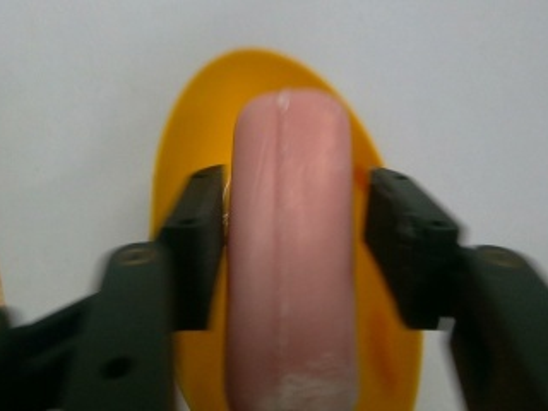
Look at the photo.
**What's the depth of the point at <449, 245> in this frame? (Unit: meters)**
Approximately 0.072 meters

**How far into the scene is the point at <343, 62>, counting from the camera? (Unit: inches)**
Approximately 7.1 inches

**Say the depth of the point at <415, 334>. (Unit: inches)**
Approximately 4.0 inches

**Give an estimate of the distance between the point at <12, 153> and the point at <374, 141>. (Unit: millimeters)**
Approximately 161 millimeters

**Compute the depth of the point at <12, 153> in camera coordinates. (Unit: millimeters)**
Approximately 161 millimeters

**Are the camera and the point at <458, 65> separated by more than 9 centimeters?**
Yes

